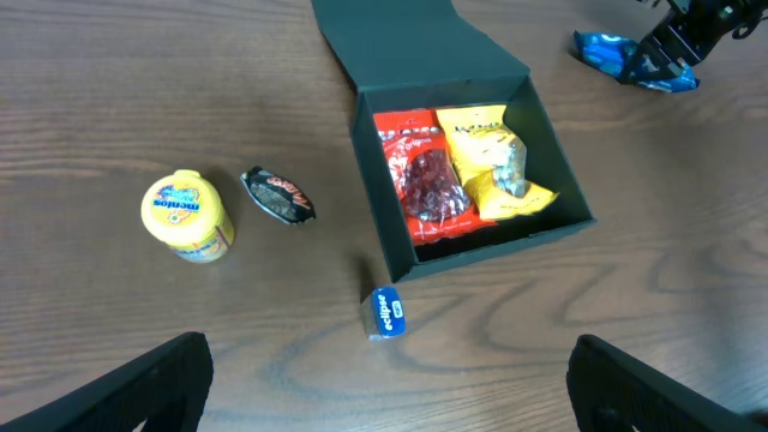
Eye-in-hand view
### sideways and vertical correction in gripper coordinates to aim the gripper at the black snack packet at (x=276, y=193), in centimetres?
The gripper should go 11.0 cm to the left and 7.9 cm down.

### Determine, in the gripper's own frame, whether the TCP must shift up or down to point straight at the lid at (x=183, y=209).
In the gripper frame, pointing straight at the lid at (x=183, y=209) requires the gripper to move down.

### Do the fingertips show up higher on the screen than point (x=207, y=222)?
No.

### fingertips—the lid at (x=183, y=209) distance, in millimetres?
approx 253 mm

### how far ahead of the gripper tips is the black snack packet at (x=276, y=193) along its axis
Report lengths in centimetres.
Something like 28.9 cm.

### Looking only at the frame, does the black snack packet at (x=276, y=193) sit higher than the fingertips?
Yes.

